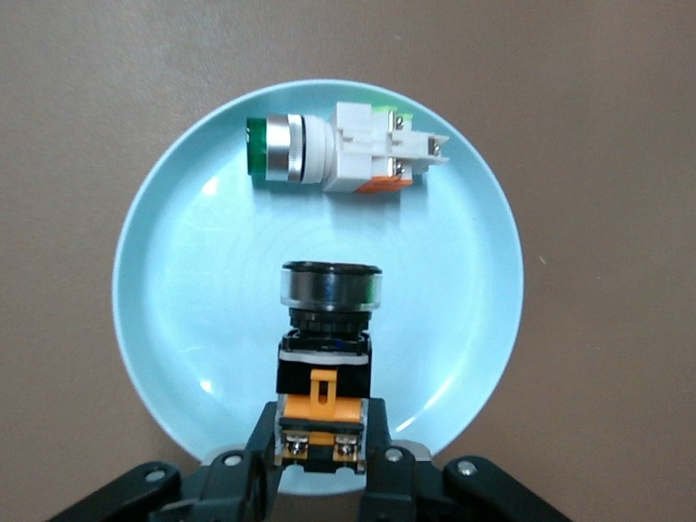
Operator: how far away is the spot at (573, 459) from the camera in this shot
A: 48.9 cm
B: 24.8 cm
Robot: B
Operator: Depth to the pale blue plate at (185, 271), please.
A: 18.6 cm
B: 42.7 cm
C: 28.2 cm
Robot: A
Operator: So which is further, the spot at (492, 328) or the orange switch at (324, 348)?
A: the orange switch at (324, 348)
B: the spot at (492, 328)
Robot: B
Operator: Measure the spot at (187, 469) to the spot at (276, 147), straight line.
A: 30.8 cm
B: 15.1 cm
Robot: B
